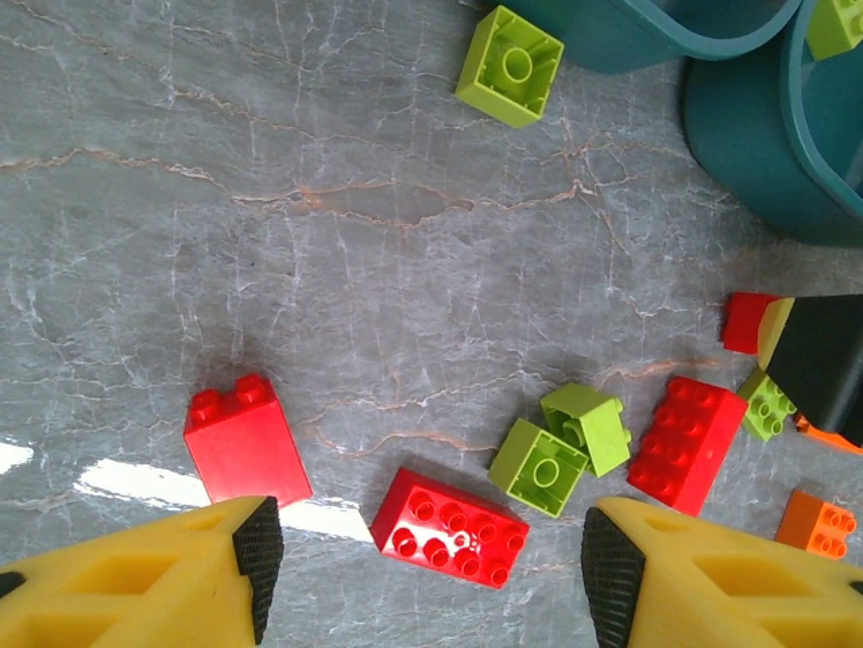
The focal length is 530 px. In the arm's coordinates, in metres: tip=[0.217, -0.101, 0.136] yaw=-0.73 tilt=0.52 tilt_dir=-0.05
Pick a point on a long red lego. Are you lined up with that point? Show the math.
Long red lego: pixel (676, 466)
Where the gripper would land: (304, 375)
Error right in the picture ≈ 0.171 m
Error up in the picture ≈ -0.058 m
Picture right, in the arm's axes = (cos(yaw), sin(yaw)) = (cos(-0.73), sin(-0.73)) = (0.745, -0.667)
Picture up, in the arm's axes = (-sin(yaw), cos(yaw)) = (0.667, 0.745)
Move = error right × picture right + error up × picture up = 0.171 × (0.745, -0.667) + (-0.058) × (0.667, 0.745) = (0.089, -0.157) m
New position = tip + move = (0.217, -0.101) + (0.089, -0.157) = (0.306, -0.258) m
Length of the move = √(0.089² + (-0.157)²) = 0.180 m
Lined up (within 0.02 m)? 0.180 ≥ 0.02, so no
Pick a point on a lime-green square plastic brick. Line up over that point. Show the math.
Lime-green square plastic brick: pixel (514, 60)
Where the gripper would land: (304, 375)
Error right in the picture ≈ 0.084 m
Error up in the picture ≈ 0.122 m
Picture right, in the arm's axes = (cos(yaw), sin(yaw)) = (cos(-0.73), sin(-0.73)) = (0.745, -0.667)
Picture up, in the arm's axes = (-sin(yaw), cos(yaw)) = (0.667, 0.745)
Move = error right × picture right + error up × picture up = 0.084 × (0.745, -0.667) + 0.122 × (0.667, 0.745) = (0.144, 0.035) m
New position = tip + move = (0.217, -0.101) + (0.144, 0.035) = (0.361, -0.066) m
Length of the move = √(0.144² + 0.035²) = 0.148 m
Lined up before the move (within 0.02 m)? 0.148 ≥ 0.02, so no
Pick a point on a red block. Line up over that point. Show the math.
Red block: pixel (433, 525)
Where the gripper would land: (304, 375)
Error right in the picture ≈ 0.047 m
Error up in the picture ≈ -0.066 m
Picture right, in the arm's axes = (cos(yaw), sin(yaw)) = (cos(-0.73), sin(-0.73)) = (0.745, -0.667)
Picture up, in the arm's axes = (-sin(yaw), cos(yaw)) = (0.667, 0.745)
Move = error right × picture right + error up × picture up = 0.047 × (0.745, -0.667) + (-0.066) × (0.667, 0.745) = (-0.009, -0.081) m
New position = tip + move = (0.217, -0.101) + (-0.009, -0.081) = (0.208, -0.182) m
Length of the move = √((-0.009)² + (-0.081)²) = 0.081 m
Lined up before the move (within 0.02 m)? 0.081 ≥ 0.02, so no
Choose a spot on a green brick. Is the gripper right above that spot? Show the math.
Green brick: pixel (583, 415)
Where the gripper would land: (304, 375)
Error right in the picture ≈ 0.111 m
Error up in the picture ≈ -0.022 m
Picture right, in the arm's axes = (cos(yaw), sin(yaw)) = (cos(-0.73), sin(-0.73)) = (0.745, -0.667)
Picture up, in the arm's axes = (-sin(yaw), cos(yaw)) = (0.667, 0.745)
Move = error right × picture right + error up × picture up = 0.111 × (0.745, -0.667) + (-0.022) × (0.667, 0.745) = (0.068, -0.090) m
New position = tip + move = (0.217, -0.101) + (0.068, -0.090) = (0.285, -0.191) m
Length of the move = √(0.068² + (-0.090)²) = 0.113 m
Lined up (within 0.02 m)? 0.113 ≥ 0.02, so no
